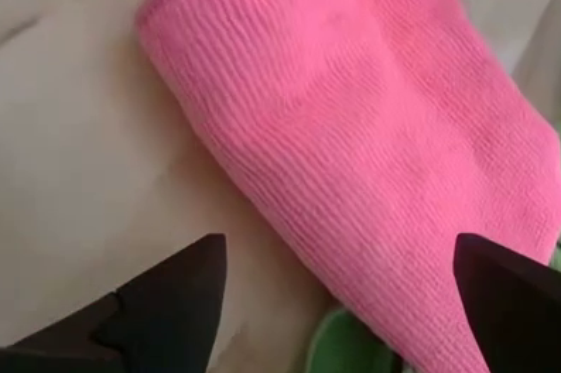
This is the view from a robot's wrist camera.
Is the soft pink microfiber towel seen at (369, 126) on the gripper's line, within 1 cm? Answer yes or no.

No

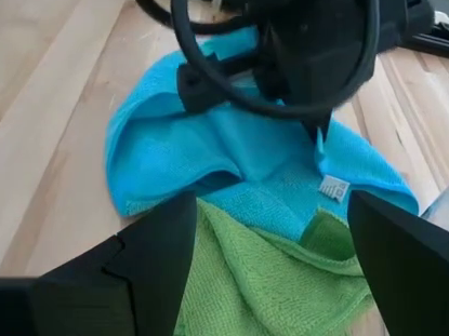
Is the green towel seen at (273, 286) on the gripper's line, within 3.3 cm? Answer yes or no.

No

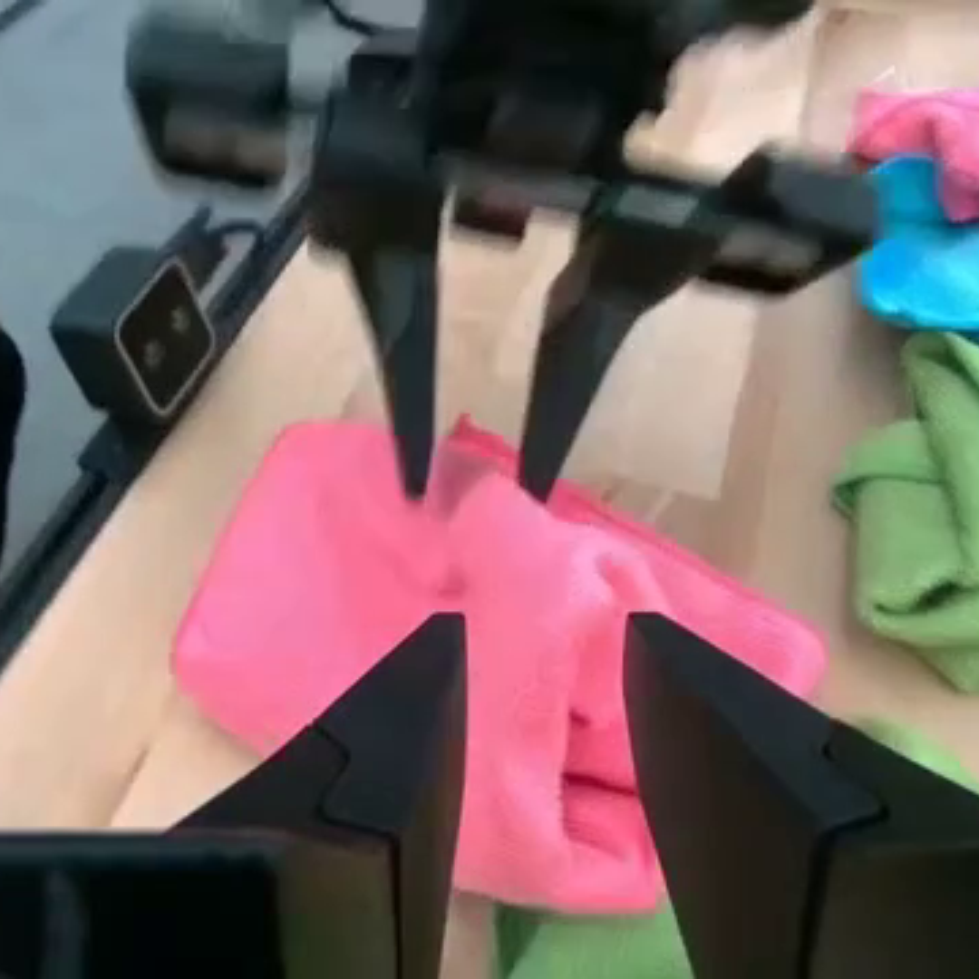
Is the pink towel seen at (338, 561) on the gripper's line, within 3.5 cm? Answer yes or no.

No

